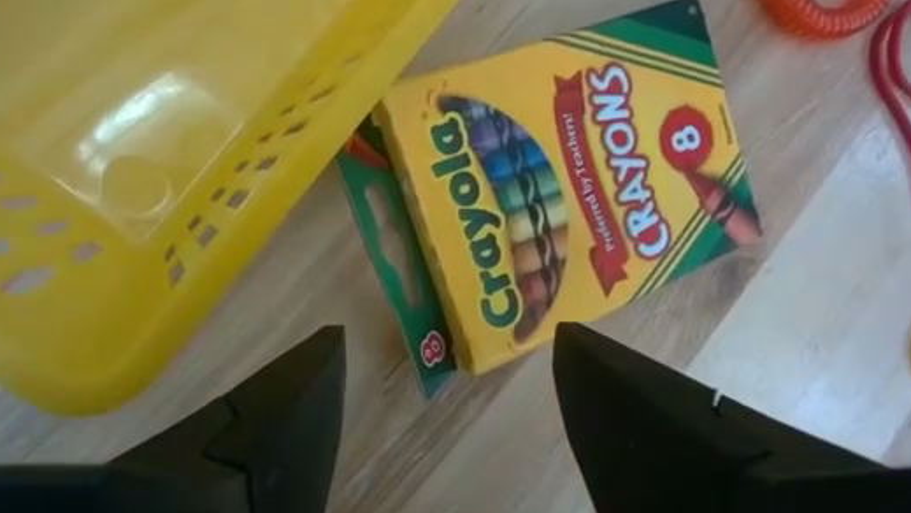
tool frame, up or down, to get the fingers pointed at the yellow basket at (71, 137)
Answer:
Up
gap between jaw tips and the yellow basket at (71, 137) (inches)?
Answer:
About 3.5 inches
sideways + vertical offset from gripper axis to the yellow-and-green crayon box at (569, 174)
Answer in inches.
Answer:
1.1 inches to the right, then 1.0 inches up
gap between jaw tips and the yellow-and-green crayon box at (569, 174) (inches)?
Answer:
About 2.1 inches
